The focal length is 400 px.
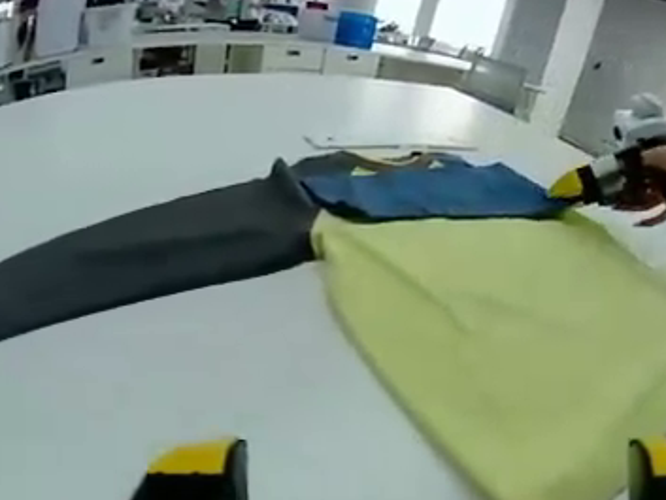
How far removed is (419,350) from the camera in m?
0.22

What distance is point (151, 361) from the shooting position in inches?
7.83

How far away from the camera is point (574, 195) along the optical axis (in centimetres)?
40.4

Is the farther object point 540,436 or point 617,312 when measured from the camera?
point 617,312

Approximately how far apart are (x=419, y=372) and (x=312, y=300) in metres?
0.09

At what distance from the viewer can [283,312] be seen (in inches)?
9.64

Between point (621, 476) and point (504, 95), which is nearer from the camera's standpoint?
point (621, 476)

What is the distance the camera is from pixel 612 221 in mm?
464

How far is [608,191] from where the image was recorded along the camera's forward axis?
0.38 m

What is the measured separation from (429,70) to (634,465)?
323.2 centimetres

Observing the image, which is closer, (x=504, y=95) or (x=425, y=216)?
(x=425, y=216)

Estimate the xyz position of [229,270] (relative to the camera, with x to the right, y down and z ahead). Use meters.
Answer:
(-0.073, 0.013, 0.270)

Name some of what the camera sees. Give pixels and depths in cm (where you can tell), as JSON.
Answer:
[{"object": "blue sleeve", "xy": [429, 189], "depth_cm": 42.1}, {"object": "dark grey sleeve", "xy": [117, 261], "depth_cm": 26.6}, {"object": "thin white strip", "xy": [391, 144], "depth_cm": 56.7}, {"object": "white table", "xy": [44, 442]}]

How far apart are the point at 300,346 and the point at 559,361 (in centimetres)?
16.6

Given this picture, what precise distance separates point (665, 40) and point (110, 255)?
220.22 inches

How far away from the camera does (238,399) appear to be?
18.7cm

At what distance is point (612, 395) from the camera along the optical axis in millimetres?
196

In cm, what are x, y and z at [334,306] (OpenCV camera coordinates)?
(0.1, 3.6, 25.5)
